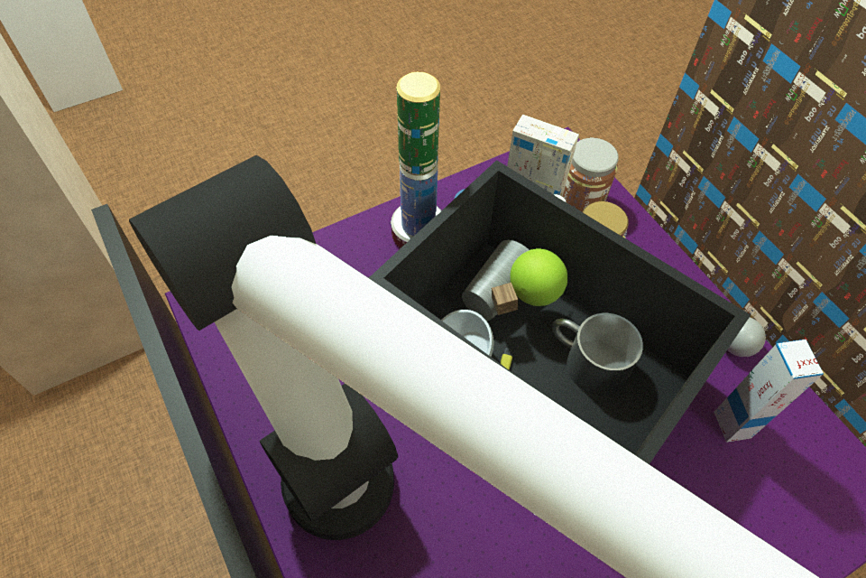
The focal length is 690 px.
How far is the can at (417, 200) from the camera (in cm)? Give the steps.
Actual span ≈ 5.0 cm
Edge pixels: (400, 200), (436, 200)
Span in the image = 436 - 400 = 36 px
Depth = focal length × actual span / span in the image = 690 × 5.0 / 36 = 95.8 cm
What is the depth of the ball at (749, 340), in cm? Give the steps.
Actual span ≈ 5.1 cm
Edge pixels: (739, 356), (760, 325)
Span in the image = √((760 - 739)² + (356 - 325)²) = 37 px
Depth = focal length × actual span / span in the image = 690 × 5.1 / 37 = 95.1 cm
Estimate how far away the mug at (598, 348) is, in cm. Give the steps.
Actual span ≈ 10.7 cm
Edge pixels: (594, 314), (605, 394)
Span in the image = √((605 - 594)² + (394 - 314)²) = 81 px
Depth = focal length × actual span / span in the image = 690 × 10.7 / 81 = 91.1 cm
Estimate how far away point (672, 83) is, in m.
2.654
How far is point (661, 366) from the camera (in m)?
0.966
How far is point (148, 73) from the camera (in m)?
2.624
